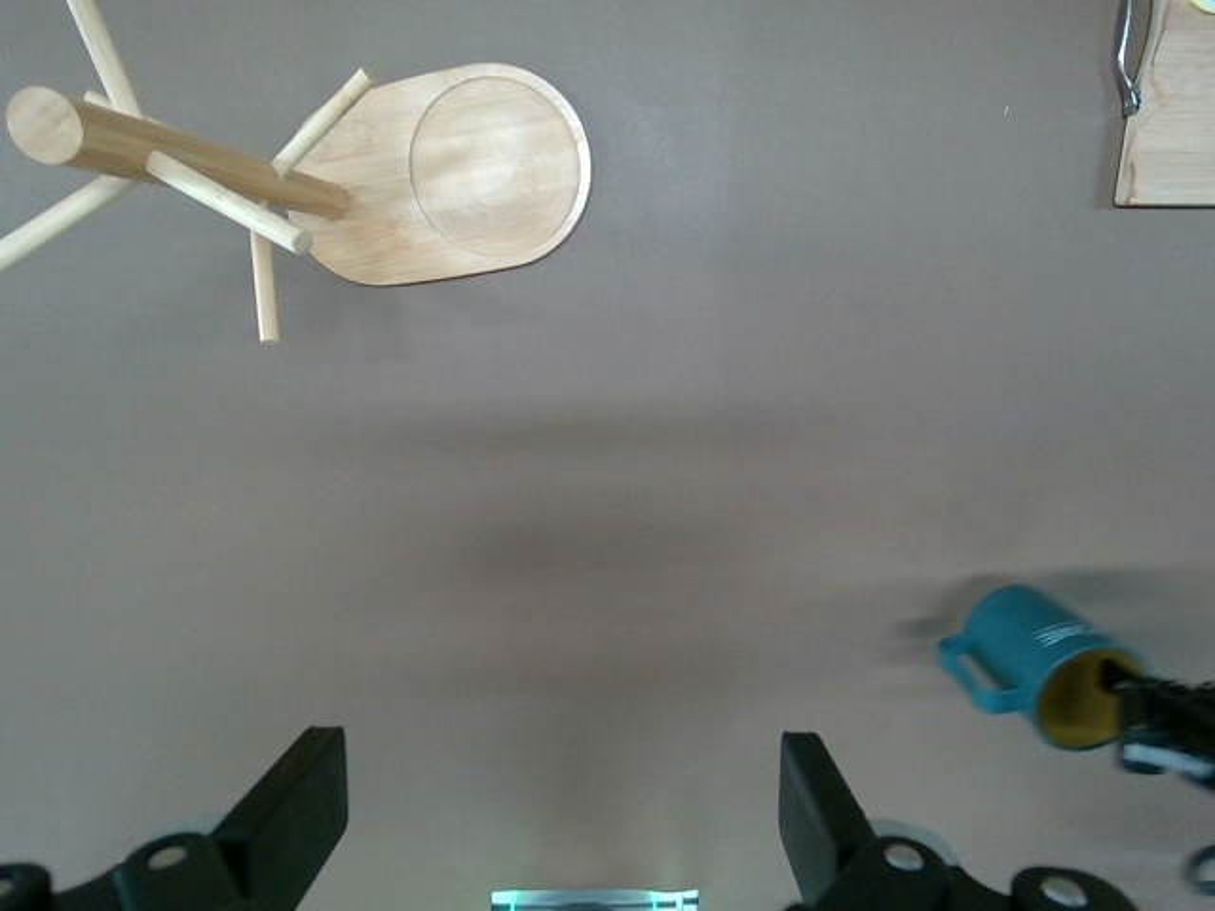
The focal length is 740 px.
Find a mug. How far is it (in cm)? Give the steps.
Location: (1045, 659)
Opposite edges: (1014, 710), (1076, 616)
Apparent size = sqrt((1076 - 1014)**2 + (710 - 616)**2) = 113 px
Physical size ~ 8.0 cm
Depth = focal length * physical size / apparent size = 740 * 8.0 / 113 = 52.4 cm
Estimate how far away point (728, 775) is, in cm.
65.4
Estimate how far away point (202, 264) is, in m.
0.527
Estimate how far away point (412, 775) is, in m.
0.644
